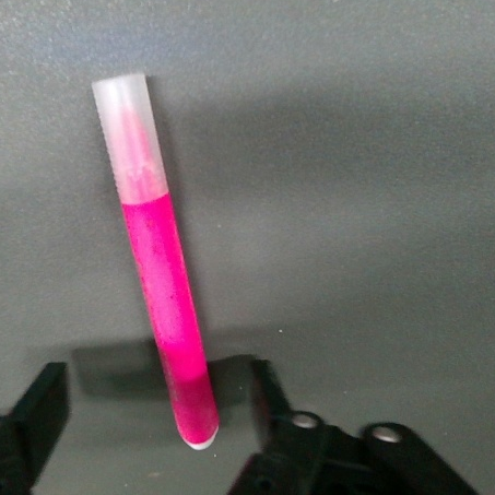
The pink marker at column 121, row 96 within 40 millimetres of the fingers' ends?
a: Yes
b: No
b

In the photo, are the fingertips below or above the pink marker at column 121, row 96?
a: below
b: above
a

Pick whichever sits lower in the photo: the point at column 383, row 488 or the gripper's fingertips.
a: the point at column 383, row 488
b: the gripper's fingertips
a

